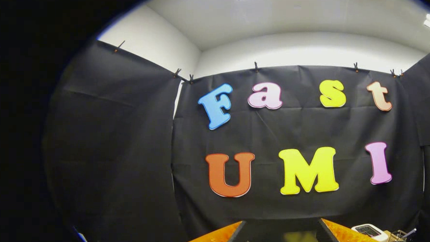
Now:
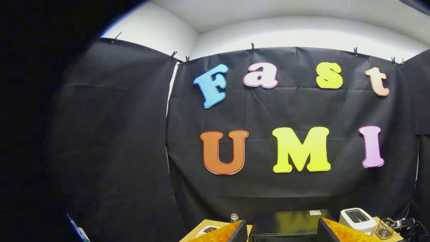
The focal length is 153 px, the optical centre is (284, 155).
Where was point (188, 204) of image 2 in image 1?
[195, 225]
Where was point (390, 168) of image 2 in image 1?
[398, 182]
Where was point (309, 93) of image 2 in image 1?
[314, 113]
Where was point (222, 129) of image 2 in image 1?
[228, 152]
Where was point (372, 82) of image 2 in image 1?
[374, 98]
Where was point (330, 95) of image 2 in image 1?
[334, 114]
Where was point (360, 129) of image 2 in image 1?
[366, 147]
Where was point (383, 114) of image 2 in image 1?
[387, 130]
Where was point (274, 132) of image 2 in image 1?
[280, 154]
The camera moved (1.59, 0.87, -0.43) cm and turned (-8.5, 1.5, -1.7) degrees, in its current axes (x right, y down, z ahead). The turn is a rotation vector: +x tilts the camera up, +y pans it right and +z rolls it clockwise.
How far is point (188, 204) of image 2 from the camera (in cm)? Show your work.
In image 1: (195, 225)
Lens distortion: too large to triangulate
Depth ≈ 85.3 cm
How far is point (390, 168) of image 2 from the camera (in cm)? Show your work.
In image 1: (398, 182)
Lens distortion: too large to triangulate
Depth ≈ 82.7 cm
